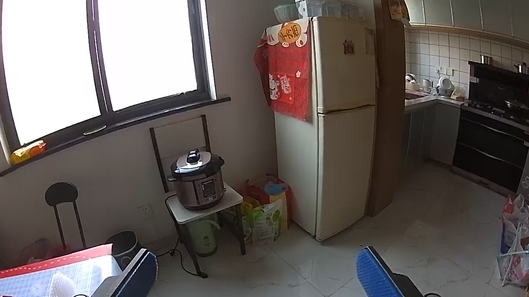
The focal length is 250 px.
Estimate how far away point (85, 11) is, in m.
0.976
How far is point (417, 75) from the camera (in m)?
2.619
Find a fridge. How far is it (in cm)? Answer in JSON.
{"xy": [324, 155], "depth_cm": 129.5}
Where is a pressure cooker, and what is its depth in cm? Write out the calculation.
Pixel: (197, 178)
Edges: (187, 153), (214, 205)
Apparent size = sqrt((214 - 187)**2 + (205 - 153)**2) = 59 px
Real size ~ 30.5 cm
Distance from the camera = focal length * real size / apparent size = 250 * 30.5 / 59 = 129.2 cm
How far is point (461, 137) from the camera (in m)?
1.958
